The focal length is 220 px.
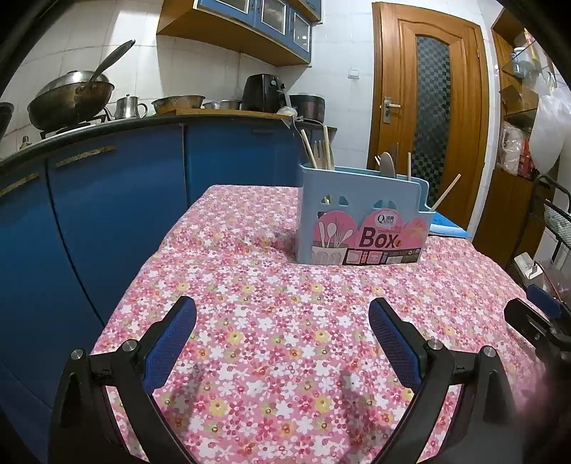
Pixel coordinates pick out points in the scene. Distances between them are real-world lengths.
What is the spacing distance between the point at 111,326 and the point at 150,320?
4.4 cm

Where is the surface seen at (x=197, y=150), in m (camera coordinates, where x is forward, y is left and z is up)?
(0.567, 0.253, 0.254)

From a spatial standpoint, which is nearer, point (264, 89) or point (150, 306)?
point (150, 306)

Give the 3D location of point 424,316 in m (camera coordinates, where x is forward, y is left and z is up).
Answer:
(0.181, -0.142, -0.080)

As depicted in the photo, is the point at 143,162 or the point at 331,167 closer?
the point at 331,167

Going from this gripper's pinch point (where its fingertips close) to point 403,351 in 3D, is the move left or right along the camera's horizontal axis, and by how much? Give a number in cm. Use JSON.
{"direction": "right", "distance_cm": 4.6}

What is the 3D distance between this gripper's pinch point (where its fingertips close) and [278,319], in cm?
6.1

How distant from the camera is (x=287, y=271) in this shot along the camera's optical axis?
24.4 cm

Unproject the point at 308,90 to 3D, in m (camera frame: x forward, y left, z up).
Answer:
(1.406, -0.186, 1.131)

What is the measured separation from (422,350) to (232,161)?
756 millimetres

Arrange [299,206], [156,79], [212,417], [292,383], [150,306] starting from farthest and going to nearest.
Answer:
[156,79] → [299,206] → [150,306] → [292,383] → [212,417]

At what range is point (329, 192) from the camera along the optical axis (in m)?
0.23

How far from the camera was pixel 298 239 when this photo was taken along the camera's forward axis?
270mm

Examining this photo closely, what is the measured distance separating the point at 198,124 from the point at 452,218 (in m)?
1.61

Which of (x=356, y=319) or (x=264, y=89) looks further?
(x=264, y=89)

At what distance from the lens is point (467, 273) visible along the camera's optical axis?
24.2 centimetres

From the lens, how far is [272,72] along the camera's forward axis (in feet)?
4.56

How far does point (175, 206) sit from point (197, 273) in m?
0.41

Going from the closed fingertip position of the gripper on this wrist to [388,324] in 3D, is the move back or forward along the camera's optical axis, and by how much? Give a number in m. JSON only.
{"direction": "back", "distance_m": 0.045}

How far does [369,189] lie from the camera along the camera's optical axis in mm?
222

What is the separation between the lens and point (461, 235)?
35.5 cm

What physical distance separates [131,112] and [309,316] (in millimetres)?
969

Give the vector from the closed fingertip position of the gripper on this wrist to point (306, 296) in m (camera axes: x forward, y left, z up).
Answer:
(0.077, -0.021, -0.022)

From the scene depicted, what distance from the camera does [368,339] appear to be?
161 mm

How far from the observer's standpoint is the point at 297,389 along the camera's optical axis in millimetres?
122

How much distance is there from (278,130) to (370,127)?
82.0cm

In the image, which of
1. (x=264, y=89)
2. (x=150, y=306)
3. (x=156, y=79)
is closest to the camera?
(x=150, y=306)
